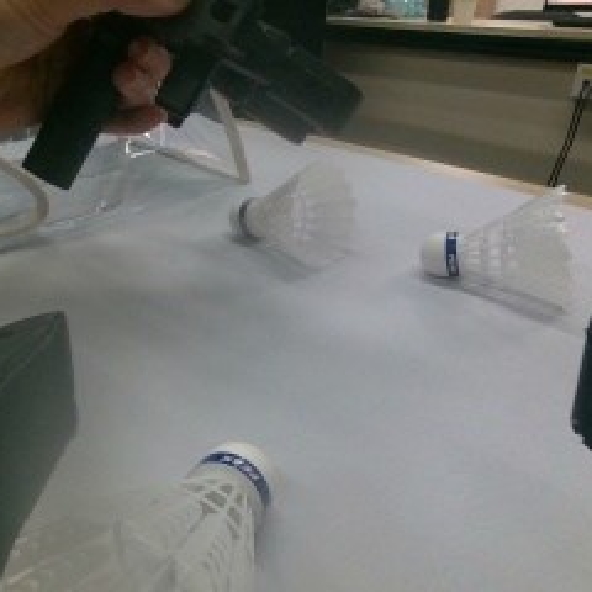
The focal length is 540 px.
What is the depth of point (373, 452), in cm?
19.4
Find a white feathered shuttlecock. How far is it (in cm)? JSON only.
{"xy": [509, 257], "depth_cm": 27.8}
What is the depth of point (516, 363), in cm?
24.2
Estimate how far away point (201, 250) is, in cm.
34.5
